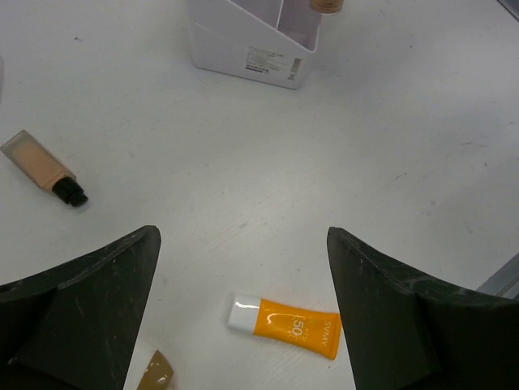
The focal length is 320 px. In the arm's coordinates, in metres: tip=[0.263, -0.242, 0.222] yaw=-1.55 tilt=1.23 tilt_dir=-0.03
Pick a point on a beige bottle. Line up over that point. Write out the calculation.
Beige bottle: pixel (24, 150)
Where the gripper would land: (226, 277)
Offset right in the image ≈ -0.216 m
Offset up in the image ≈ 0.122 m
Image right, in the arm's axes = (cos(yaw), sin(yaw)) = (cos(-1.55), sin(-1.55)) = (0.021, -1.000)
Image up, in the arm's axes = (-sin(yaw), cos(yaw)) = (1.000, 0.021)
Move = offset right * image right + offset up * image up = -0.216 * (0.021, -1.000) + 0.122 * (1.000, 0.021) = (0.117, 0.219) m
Goal = tip + move = (0.263, -0.242) + (0.117, 0.219) = (0.380, -0.023) m
Length of the move = sqrt(0.117^2 + 0.219^2) = 0.248 m
Lined up already (within 0.02 m)? 0.248 >= 0.02, so no
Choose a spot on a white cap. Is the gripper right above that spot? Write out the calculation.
White cap: pixel (246, 306)
Where the gripper would land: (226, 277)
Offset right in the image ≈ 0.020 m
Offset up in the image ≈ -0.030 m
Image right, in the arm's axes = (cos(yaw), sin(yaw)) = (cos(-1.55), sin(-1.55)) = (0.021, -1.000)
Image up, in the arm's axes = (-sin(yaw), cos(yaw)) = (1.000, 0.021)
Move = offset right * image right + offset up * image up = 0.020 * (0.021, -1.000) + (-0.030) * (1.000, 0.021) = (-0.030, -0.021) m
Goal = tip + move = (0.263, -0.242) + (-0.030, -0.021) = (0.233, -0.263) m
Length of the move = sqrt((-0.030)^2 + (-0.021)^2) = 0.037 m
Lined up (within 0.02 m)? 0.037 >= 0.02, so no
